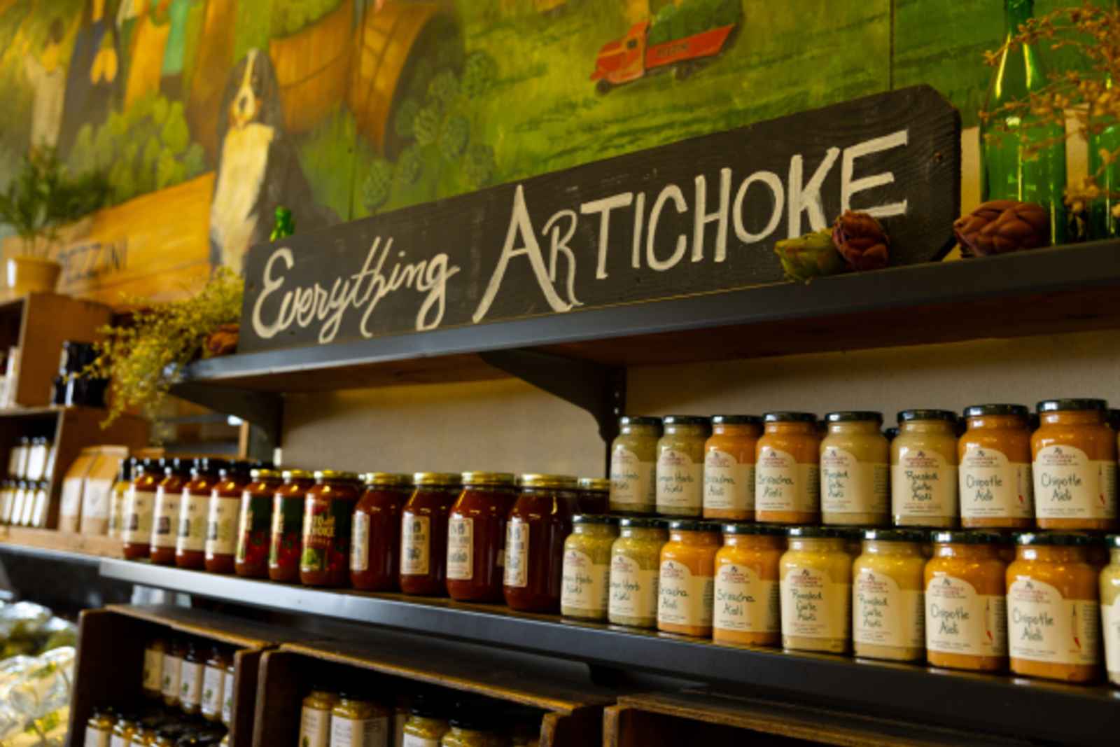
<question>Grasp planning: width of the glass jar at (1053, 608) (meters)?</question>
<answer>0.07 m.</answer>
<question>From end to end, how long is the glass jar at (1053, 608) (meters)?</question>
<answer>0.12 m.</answer>
<question>Figure out whether the wooden sign or the glass jar at (1053, 608) is nearer the camera.</question>
<answer>The glass jar.</answer>
